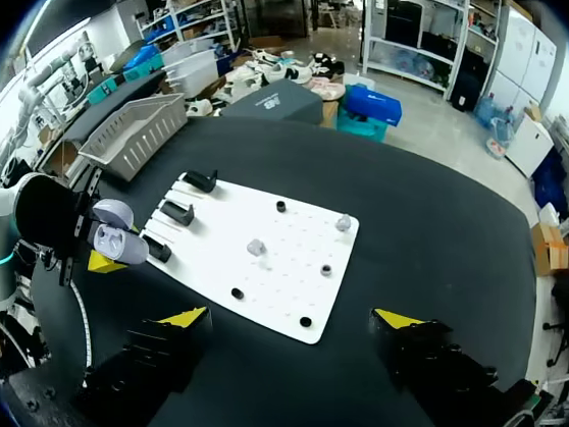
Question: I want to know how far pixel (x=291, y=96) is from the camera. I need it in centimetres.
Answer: 70.2 cm.

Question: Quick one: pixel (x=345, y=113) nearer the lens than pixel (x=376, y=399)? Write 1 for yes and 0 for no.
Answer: 0

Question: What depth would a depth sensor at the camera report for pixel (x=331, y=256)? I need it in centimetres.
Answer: 23.8 cm.

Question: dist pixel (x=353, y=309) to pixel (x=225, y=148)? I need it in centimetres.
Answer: 34.0 cm.

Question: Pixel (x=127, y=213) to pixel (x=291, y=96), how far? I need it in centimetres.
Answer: 73.2 cm.

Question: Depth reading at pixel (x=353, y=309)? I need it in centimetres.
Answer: 20.9 cm.

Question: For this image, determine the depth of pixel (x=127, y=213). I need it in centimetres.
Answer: 12.2 cm.

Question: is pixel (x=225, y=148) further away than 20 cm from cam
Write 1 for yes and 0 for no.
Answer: 1

